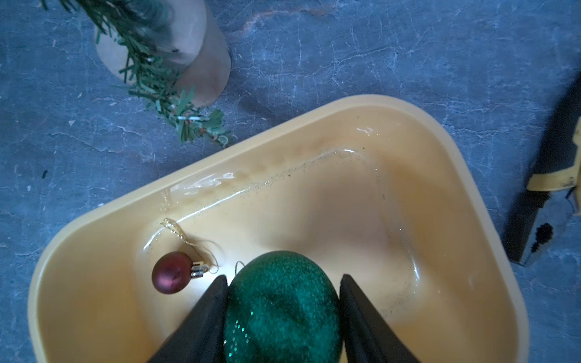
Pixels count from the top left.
L/R offset from the jaws to the large glittery green bauble near (281, 325): Left: 0.2 centimeters
fingertip line-up move for the yellow tray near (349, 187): Right: 5.1 centimeters, up: 0.7 centimeters
the dark red bauble near (172, 269) ahead of fingertips along the gripper's axis: 4.3 centimeters
the dark red bauble near (172, 269) offset from gripper (L/R): Left: 8.5 centimeters
